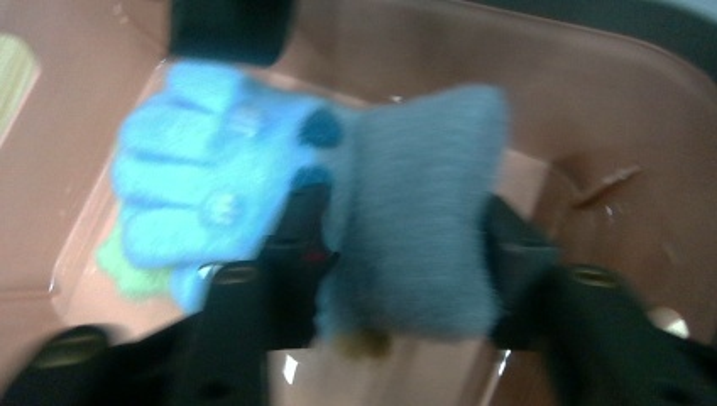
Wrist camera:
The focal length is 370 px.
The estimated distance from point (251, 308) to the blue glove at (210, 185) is 6.7 centimetres.
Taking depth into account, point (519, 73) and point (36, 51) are 21.1 centimetres apart.
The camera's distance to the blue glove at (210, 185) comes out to 11.7 centimetres.
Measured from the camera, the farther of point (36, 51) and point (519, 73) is point (36, 51).
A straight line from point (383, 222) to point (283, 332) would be 3.4 centimetres long.
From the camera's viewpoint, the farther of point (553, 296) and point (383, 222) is point (383, 222).
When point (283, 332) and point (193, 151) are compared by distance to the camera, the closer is point (283, 332).
